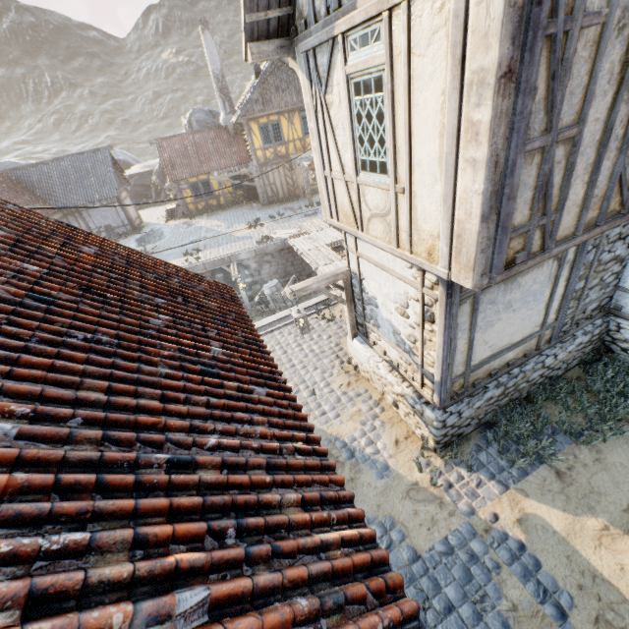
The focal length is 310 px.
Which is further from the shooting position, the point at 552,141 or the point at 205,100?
the point at 205,100

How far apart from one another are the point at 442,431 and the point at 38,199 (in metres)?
29.6

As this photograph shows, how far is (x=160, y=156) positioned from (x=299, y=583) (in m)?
29.3

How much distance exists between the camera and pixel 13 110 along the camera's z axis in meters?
75.4

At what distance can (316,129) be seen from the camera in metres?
5.66

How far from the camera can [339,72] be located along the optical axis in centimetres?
453

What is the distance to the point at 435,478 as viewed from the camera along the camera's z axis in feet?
19.6

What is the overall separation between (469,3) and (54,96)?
112823 millimetres

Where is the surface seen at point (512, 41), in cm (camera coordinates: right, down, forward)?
(163, -224, 258)

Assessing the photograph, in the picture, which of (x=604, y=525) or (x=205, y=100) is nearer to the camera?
(x=604, y=525)

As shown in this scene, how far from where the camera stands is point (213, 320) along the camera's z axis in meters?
5.10

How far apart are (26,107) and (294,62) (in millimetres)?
108692

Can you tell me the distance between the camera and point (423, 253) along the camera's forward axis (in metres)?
4.41

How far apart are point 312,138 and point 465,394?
226 inches

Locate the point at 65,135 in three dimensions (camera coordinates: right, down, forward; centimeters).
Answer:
(-5422, -3903, 6844)

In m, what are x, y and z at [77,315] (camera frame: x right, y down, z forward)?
(-2.54, 0.02, 3.37)

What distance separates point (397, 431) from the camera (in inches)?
271

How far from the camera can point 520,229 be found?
142 inches

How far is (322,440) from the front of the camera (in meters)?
7.05

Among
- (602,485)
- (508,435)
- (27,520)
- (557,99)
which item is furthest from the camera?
(508,435)

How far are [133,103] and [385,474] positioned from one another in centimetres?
10105

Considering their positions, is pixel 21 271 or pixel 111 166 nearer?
pixel 21 271

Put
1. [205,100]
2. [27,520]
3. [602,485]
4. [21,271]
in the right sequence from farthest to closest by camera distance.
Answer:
1. [205,100]
2. [602,485]
3. [21,271]
4. [27,520]
